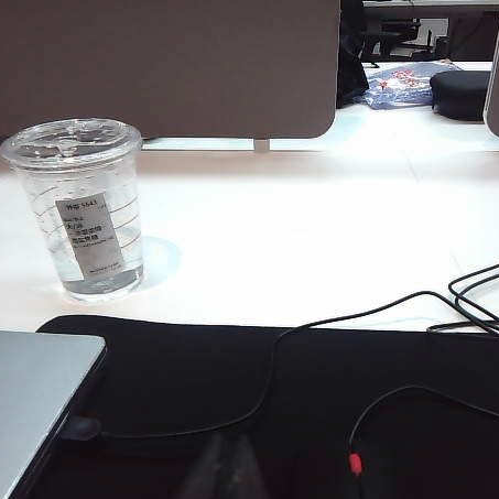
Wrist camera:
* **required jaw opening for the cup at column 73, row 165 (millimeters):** 77
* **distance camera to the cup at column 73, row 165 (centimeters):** 34
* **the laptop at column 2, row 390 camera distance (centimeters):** 28
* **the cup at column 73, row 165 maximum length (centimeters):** 14
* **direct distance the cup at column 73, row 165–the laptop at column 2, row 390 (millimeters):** 147
